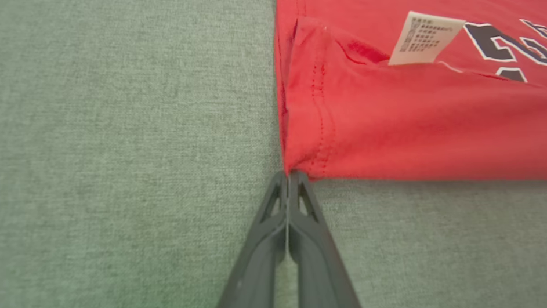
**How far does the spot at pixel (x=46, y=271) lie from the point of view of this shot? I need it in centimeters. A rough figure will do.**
10cm.

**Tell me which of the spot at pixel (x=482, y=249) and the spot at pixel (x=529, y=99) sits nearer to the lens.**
The spot at pixel (x=482, y=249).

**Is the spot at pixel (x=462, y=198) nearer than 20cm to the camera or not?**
Yep.

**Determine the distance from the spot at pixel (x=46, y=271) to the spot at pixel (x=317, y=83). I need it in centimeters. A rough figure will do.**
14cm.

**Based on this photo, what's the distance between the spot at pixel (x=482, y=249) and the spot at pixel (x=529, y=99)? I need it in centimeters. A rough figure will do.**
10cm.

